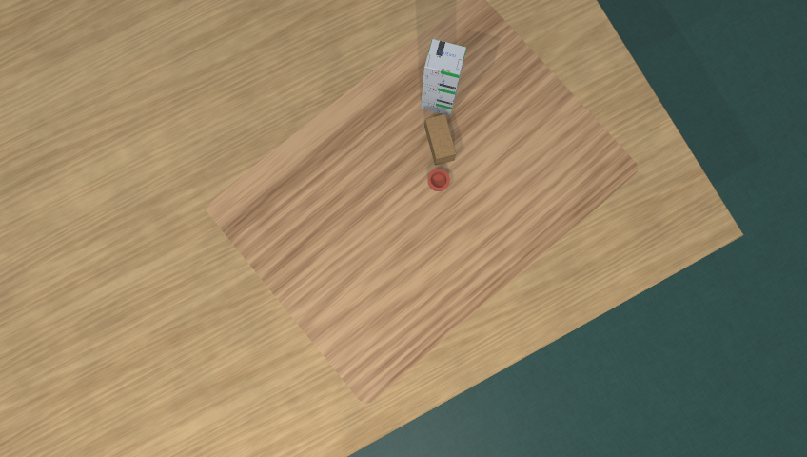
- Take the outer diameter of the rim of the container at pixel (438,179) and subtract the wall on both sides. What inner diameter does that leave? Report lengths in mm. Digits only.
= 24
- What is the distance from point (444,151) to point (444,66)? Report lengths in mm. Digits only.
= 144
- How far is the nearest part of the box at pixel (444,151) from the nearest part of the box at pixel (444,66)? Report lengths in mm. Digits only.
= 12
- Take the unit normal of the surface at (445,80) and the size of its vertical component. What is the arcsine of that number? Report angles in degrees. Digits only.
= 0
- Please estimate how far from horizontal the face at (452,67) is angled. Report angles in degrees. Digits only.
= 0
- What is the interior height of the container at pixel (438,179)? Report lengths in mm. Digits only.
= 13
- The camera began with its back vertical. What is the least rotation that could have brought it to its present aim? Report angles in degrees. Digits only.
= 81
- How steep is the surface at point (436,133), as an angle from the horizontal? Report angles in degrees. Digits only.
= 1
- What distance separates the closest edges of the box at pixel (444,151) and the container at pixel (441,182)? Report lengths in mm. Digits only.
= 10
